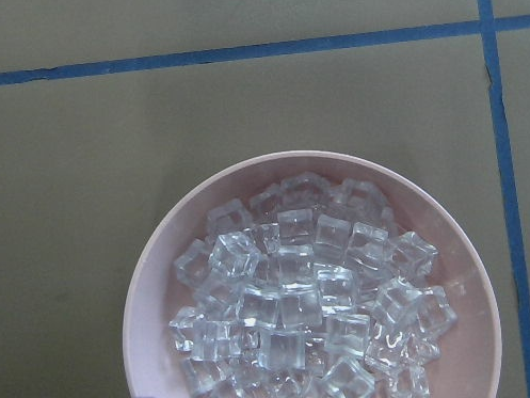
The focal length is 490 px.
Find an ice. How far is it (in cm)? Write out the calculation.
Location: (282, 347)
Edges: (260, 349), (304, 349)
Apparent span = 304 - 260 = 44 px
Physical span ≈ 2.7 cm
Depth = focal length * physical span / apparent span = 490 * 2.7 / 44 = 30.1 cm
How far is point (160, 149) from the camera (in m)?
0.38
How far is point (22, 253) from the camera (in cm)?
38.0
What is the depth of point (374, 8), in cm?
37.5
